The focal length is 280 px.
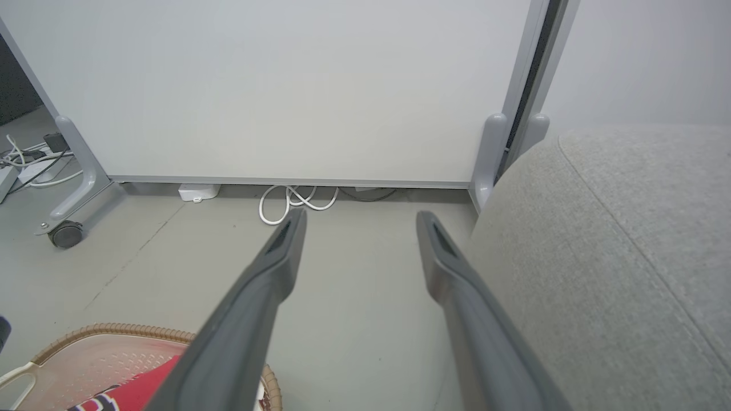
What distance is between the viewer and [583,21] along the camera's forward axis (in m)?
0.429

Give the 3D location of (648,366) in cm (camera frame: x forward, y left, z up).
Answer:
(12.2, -13.4, -7.7)

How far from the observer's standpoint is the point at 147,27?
0.480 m

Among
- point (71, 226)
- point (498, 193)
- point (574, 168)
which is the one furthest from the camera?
point (71, 226)

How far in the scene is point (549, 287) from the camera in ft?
0.635

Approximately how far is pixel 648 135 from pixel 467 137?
35.6cm

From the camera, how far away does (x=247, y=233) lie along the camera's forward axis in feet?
2.121

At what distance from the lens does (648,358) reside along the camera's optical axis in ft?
0.405

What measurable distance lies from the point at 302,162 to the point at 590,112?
0.593 m

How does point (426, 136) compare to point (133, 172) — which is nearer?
point (426, 136)

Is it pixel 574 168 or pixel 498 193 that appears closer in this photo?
pixel 574 168

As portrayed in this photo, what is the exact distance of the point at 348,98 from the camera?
540mm

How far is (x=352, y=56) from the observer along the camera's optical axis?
491mm

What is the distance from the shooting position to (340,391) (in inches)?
15.65

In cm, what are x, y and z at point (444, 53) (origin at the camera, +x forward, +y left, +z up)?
(47.8, -13.9, 25.9)

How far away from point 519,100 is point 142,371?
0.742 m

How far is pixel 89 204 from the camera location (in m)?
0.745

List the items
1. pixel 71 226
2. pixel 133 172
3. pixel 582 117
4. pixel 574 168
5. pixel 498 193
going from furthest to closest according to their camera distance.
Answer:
pixel 133 172
pixel 71 226
pixel 582 117
pixel 498 193
pixel 574 168

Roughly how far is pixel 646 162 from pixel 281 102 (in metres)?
0.544

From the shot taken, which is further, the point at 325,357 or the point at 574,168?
the point at 325,357

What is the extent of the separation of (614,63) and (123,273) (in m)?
1.020

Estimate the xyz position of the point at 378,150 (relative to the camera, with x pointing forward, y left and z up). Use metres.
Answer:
(0.608, -0.033, 0.114)

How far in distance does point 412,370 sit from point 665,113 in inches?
26.19
